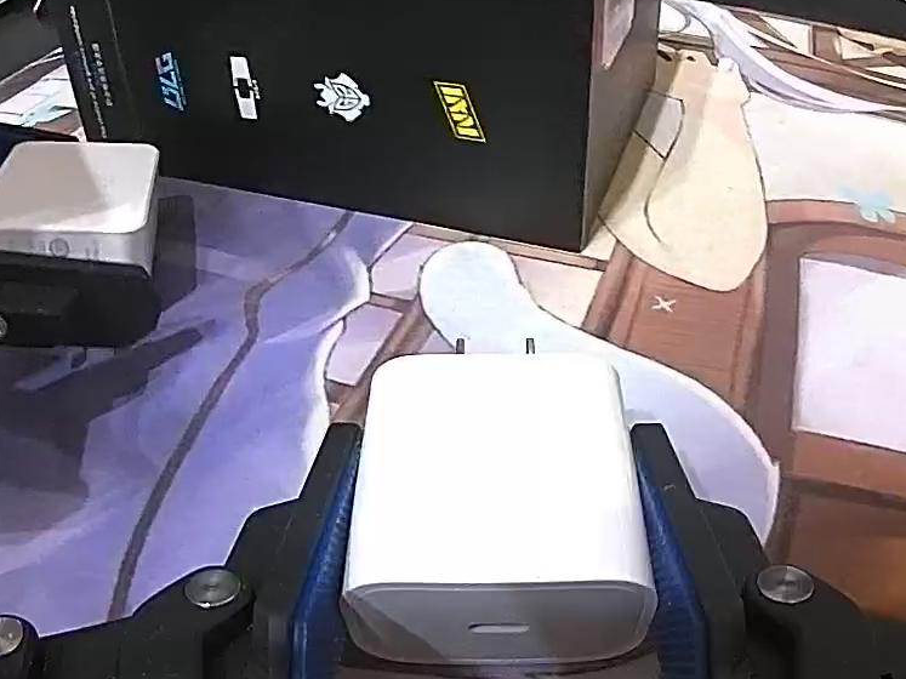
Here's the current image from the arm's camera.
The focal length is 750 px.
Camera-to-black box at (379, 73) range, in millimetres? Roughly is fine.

177

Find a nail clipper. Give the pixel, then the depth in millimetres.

Nail clipper not visible.

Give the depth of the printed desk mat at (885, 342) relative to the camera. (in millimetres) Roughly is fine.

158

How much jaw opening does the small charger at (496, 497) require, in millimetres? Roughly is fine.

40

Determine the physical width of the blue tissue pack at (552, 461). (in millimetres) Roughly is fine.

Not found.

